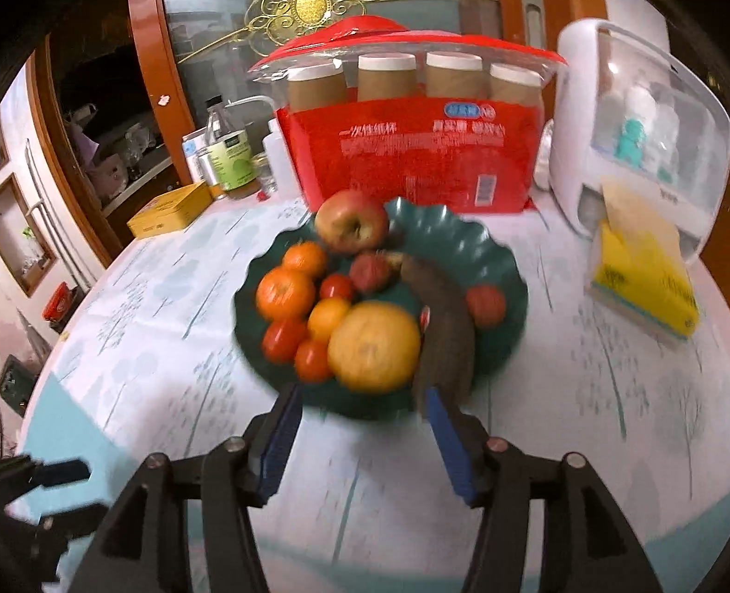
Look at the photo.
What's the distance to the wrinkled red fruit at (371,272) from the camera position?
22.0 centimeters
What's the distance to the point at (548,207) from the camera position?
32.9 centimeters
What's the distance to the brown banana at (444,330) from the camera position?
16.2 centimeters
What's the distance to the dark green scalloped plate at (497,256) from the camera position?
23.3 centimeters
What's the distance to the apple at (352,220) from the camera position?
24.0 centimeters
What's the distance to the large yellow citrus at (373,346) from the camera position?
15.3 centimeters
